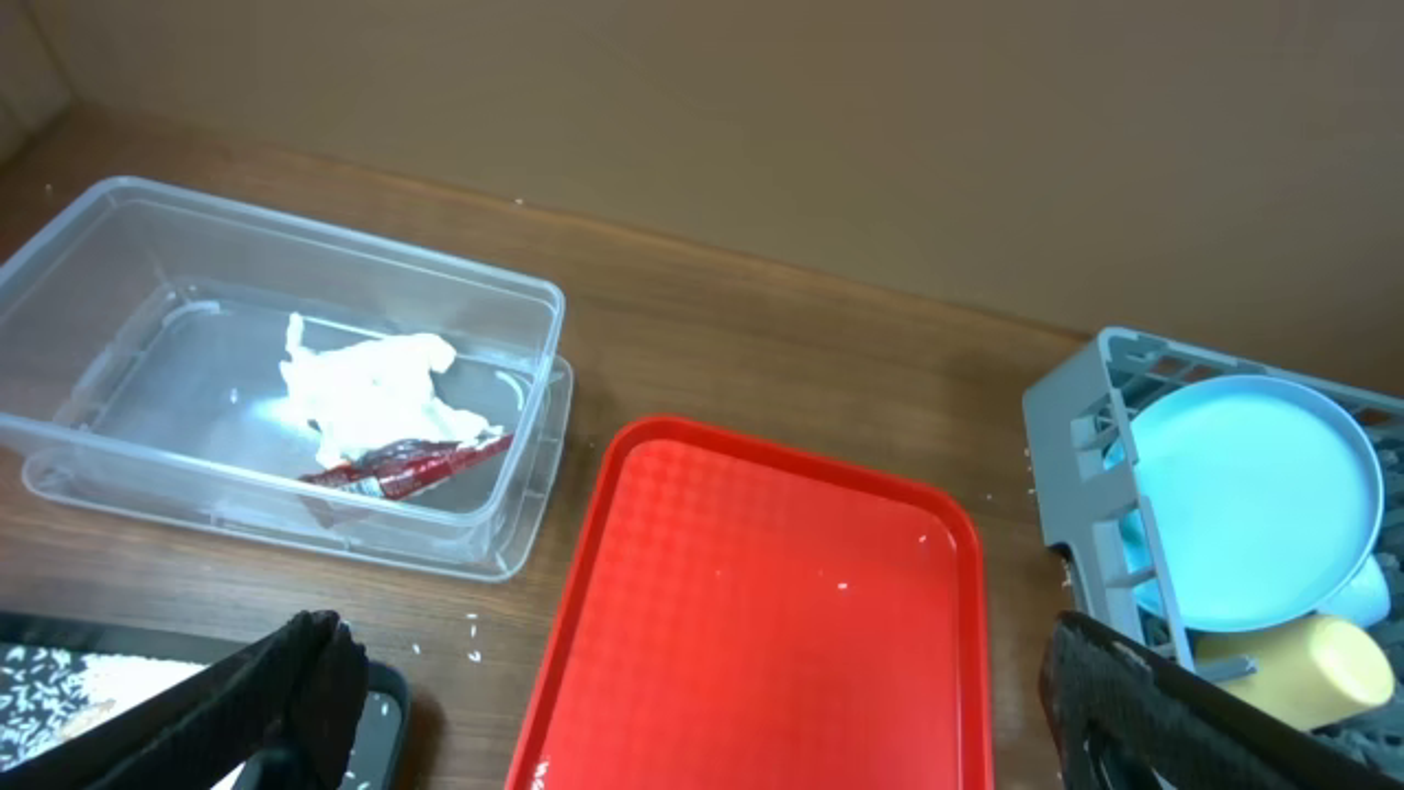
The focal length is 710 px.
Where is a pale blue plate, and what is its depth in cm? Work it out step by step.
Pixel: (1260, 481)
Edges: (1226, 376), (1304, 613)
Size in pixels = sqrt((1304 - 1226)**2 + (613 - 376)**2) = 250 px
Physical size ~ 17.2 cm
Depth = focal length * physical size / size in pixels = 710 * 17.2 / 250 = 48.8 cm
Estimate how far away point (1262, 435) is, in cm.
49.4
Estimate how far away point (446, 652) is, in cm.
44.6
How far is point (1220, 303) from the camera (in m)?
0.684
